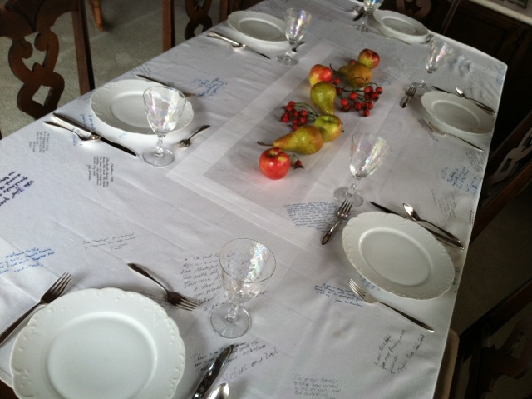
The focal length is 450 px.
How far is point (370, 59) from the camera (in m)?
1.360
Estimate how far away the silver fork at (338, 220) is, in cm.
86.6
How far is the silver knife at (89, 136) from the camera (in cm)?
86.6
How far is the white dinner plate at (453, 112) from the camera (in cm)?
127.1
